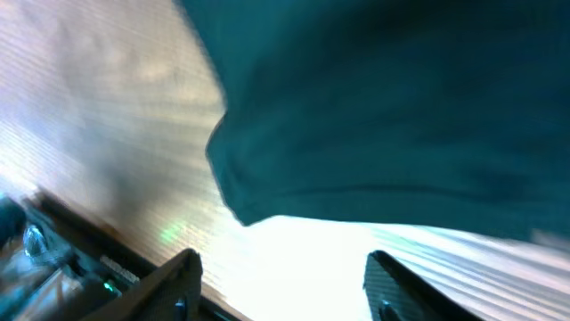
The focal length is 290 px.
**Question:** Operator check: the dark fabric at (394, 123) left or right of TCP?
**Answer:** Right.

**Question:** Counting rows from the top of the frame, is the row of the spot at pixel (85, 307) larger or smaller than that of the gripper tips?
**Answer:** Larger.

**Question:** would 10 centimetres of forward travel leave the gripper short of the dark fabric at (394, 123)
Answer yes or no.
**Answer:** No.

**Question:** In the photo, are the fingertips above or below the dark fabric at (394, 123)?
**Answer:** Below.

